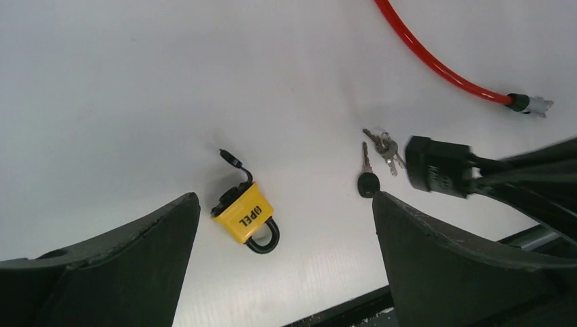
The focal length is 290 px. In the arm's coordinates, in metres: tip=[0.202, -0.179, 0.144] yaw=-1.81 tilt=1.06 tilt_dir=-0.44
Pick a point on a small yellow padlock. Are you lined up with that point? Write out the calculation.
Small yellow padlock: at (243, 211)
Spot straight below the gripper: (244, 201)
Offset right in the picture ≈ 0.000 m
Offset up in the picture ≈ -0.008 m
Picture right, in the arm's axes = (cos(yaw), sin(yaw)) = (cos(-1.81), sin(-1.81)) = (-0.237, -0.972)
Picture up, in the arm's axes = (-sin(yaw), cos(yaw)) = (0.972, -0.237)
Move = offset right × picture right + offset up × picture up = 0.000 × (-0.237, -0.972) + (-0.008) × (0.972, -0.237) = (-0.008, 0.002) m
Goal = tip + move = (0.202, -0.179) + (-0.008, 0.002) = (0.194, -0.177) m
Length of the move = √((-0.008)² + 0.002²) = 0.008 m
Lined up (within 0.02 m)? 0.008 < 0.02, so yes
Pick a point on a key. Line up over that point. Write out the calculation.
Key: at (367, 182)
Spot straight below the gripper: (244, 201)
Offset right in the picture ≈ 0.142 m
Offset up in the picture ≈ 0.022 m
Picture right, in the arm's axes = (cos(yaw), sin(yaw)) = (cos(-1.81), sin(-1.81)) = (-0.237, -0.972)
Picture up, in the arm's axes = (-sin(yaw), cos(yaw)) = (0.972, -0.237)
Move = offset right × picture right + offset up × picture up = 0.142 × (-0.237, -0.972) + 0.022 × (0.972, -0.237) = (-0.012, -0.143) m
Goal = tip + move = (0.202, -0.179) + (-0.012, -0.143) = (0.190, -0.322) m
Length of the move = √((-0.012)² + (-0.143)²) = 0.144 m
Lined up already (within 0.02 m)? 0.144 ≥ 0.02, so no
